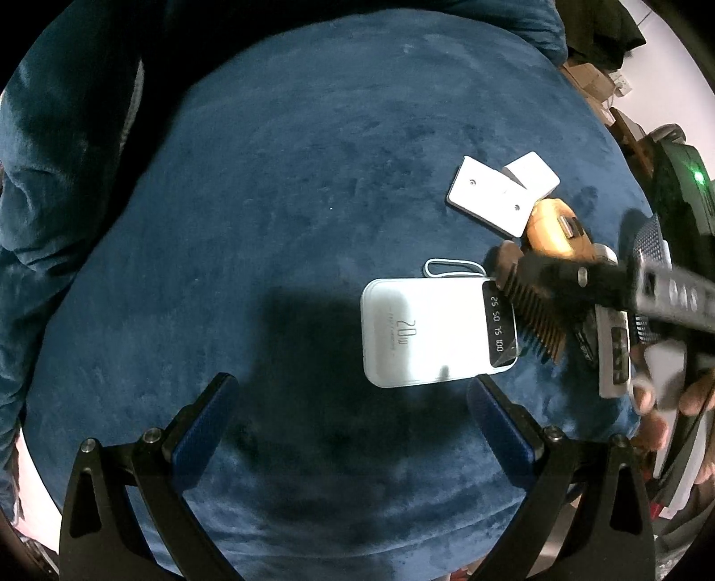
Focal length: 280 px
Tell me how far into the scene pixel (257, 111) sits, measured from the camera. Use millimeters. 188
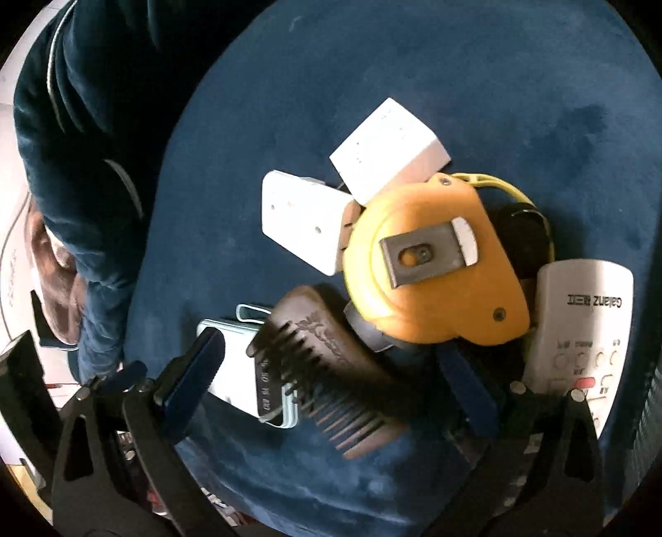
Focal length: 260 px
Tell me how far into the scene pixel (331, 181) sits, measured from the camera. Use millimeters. 136
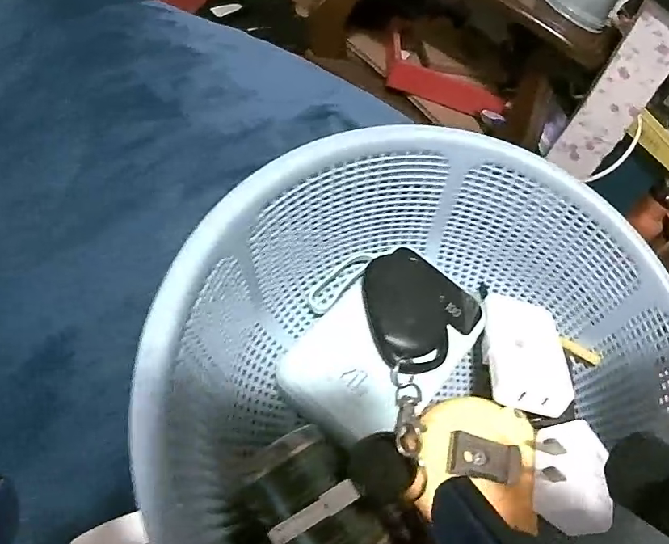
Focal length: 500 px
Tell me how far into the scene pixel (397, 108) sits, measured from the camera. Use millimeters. 986
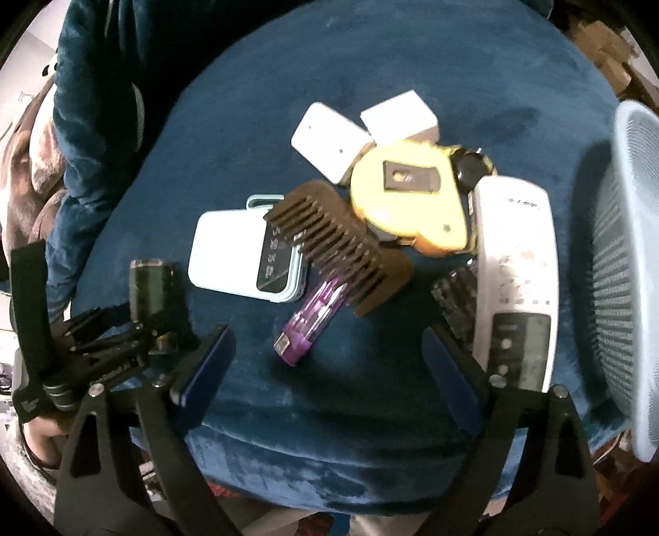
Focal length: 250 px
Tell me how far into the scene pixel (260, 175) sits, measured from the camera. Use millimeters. 312
